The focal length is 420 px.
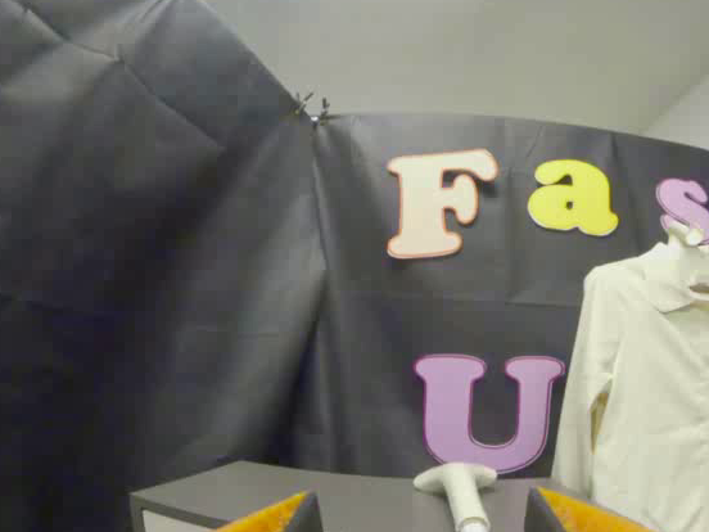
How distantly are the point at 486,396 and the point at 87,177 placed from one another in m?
0.853

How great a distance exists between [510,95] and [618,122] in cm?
82.9

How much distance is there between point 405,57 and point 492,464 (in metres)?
2.263

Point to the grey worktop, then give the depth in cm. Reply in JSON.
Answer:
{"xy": [267, 495], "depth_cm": 42.3}

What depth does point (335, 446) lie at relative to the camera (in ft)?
2.568

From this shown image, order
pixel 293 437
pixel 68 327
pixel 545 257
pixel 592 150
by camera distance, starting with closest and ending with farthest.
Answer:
pixel 68 327 < pixel 293 437 < pixel 545 257 < pixel 592 150

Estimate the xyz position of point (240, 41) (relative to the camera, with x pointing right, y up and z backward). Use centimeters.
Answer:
(-25.5, 53.0, -72.8)

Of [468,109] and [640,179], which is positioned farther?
[468,109]

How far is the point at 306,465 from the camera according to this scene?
0.756 meters

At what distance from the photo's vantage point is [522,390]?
793 mm

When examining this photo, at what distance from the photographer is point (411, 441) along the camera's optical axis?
816 mm

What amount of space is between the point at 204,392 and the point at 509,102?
2504mm

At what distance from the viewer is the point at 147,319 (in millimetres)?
582

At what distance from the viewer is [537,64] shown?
6.635 feet

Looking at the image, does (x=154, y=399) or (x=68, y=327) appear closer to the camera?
(x=68, y=327)

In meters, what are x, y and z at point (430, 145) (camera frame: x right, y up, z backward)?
(0.191, 0.373, -1.074)

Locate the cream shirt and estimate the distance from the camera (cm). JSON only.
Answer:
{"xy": [694, 404], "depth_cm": 40.6}

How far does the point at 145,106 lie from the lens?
0.535 meters

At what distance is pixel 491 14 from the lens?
1.744 m
